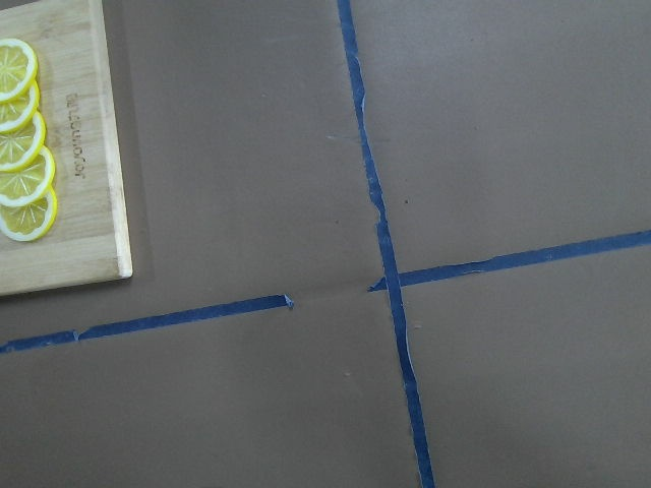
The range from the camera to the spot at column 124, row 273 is 382 millimeters.
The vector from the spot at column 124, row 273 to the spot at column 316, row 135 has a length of 192 millimeters.
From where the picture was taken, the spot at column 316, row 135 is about 371 millimeters away.
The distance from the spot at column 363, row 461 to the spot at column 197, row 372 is 149 millimeters.
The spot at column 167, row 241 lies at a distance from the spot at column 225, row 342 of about 96 millimeters.
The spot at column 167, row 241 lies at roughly 389 millimeters from the camera.
